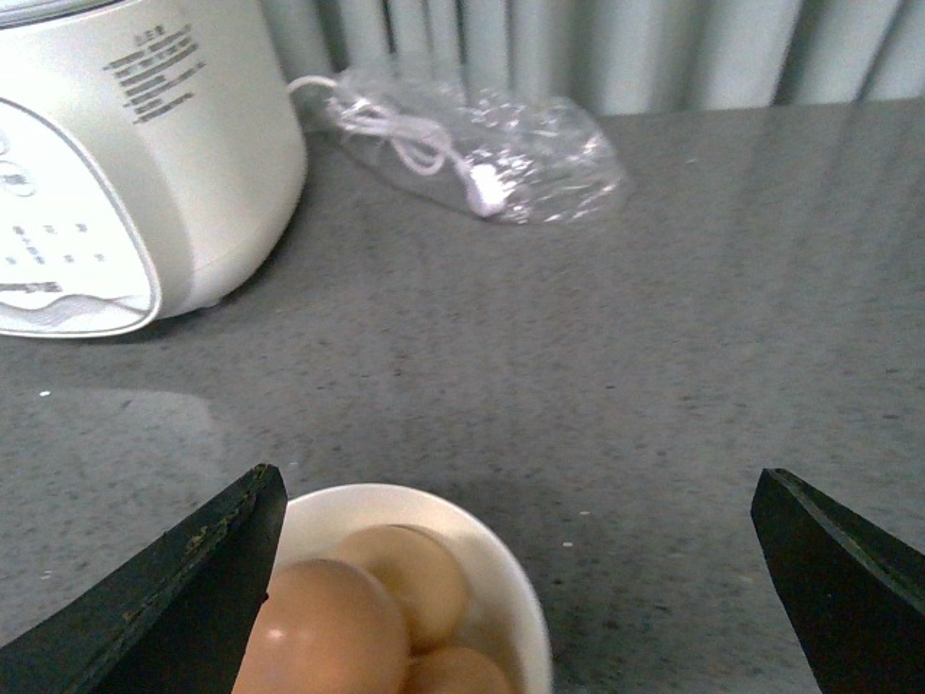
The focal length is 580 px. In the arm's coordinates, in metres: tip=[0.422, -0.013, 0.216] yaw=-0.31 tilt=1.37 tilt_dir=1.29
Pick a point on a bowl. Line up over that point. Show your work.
Bowl: at (506, 592)
Spot straight below the gripper: (523, 676)
Gap right in the image ≈ -0.004 m
Gap up in the image ≈ 0.024 m
Image right, in the arm's axes = (cos(yaw), sin(yaw)) = (cos(-0.31), sin(-0.31)) = (0.952, -0.305)
Image up, in the arm's axes = (-sin(yaw), cos(yaw)) = (0.305, 0.952)
Move = gap right × image right + gap up × image up = -0.004 × (0.952, -0.305) + 0.024 × (0.305, 0.952) = (0.004, 0.024) m
New position = tip + move = (0.422, -0.013) + (0.004, 0.024) = (0.426, 0.011) m
Distance to move = √(0.004² + 0.024²) = 0.024 m
Lined up already (within 0.02 m)? 0.024 ≥ 0.02, so no
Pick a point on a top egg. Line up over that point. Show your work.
Top egg: at (325, 636)
Spot straight below the gripper: (523, 676)
Gap right in the image ≈ -0.046 m
Gap up in the image ≈ -0.004 m
Image right, in the arm's axes = (cos(yaw), sin(yaw)) = (cos(-0.31), sin(-0.31)) = (0.952, -0.305)
Image up, in the arm's axes = (-sin(yaw), cos(yaw)) = (0.305, 0.952)
Move = gap right × image right + gap up × image up = -0.046 × (0.952, -0.305) + (-0.004) × (0.305, 0.952) = (-0.045, 0.010) m
New position = tip + move = (0.422, -0.013) + (-0.045, 0.010) = (0.377, -0.003) m
Distance to move = √((-0.045)² + 0.010²) = 0.046 m
Lined up already (within 0.02 m)? 0.046 ≥ 0.02, so no
